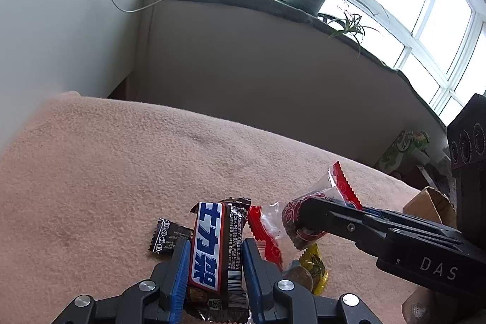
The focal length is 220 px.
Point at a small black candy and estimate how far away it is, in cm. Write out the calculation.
Pixel: (169, 236)
Opposite edges: (165, 255), (177, 222)
Size in the image = √((177 - 165)² + (255 - 222)²) = 35 px
Real size ≈ 2.5 cm
Depth = focal length × real size / size in the image = 220 × 2.5 / 35 = 15.7 cm
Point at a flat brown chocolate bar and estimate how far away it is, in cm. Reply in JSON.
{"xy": [215, 254], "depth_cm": 11.0}
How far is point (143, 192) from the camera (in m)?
0.172
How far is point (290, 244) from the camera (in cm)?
17.4
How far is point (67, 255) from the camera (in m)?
0.121
